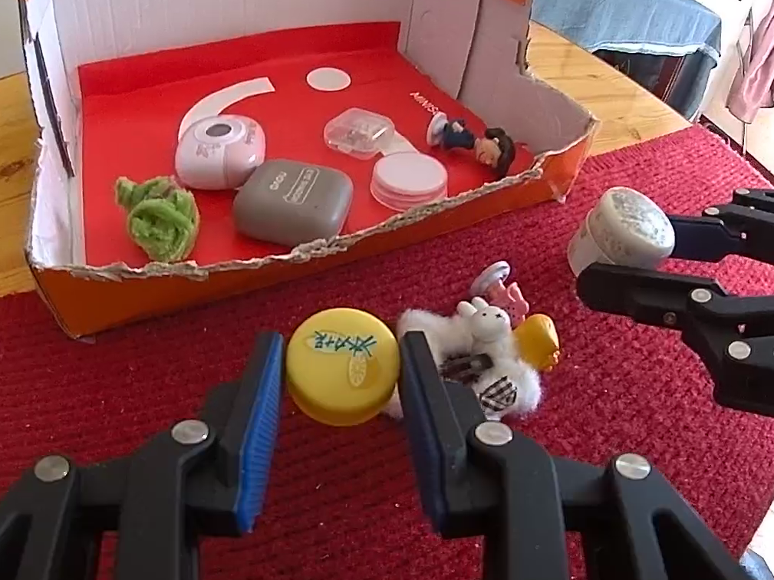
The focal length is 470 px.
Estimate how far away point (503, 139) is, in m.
0.25
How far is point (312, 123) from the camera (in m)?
0.30
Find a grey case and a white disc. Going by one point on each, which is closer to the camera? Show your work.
Grey case: pixel (291, 203), depth ~ 20.1 cm
White disc: pixel (410, 177), depth ~ 23.7 cm
Comparison: 20.1 < 23.7
Closer to the camera: grey case
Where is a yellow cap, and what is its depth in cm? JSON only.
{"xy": [343, 375], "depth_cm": 11.4}
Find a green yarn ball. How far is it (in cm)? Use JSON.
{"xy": [156, 215], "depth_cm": 17.6}
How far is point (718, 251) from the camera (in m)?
0.15
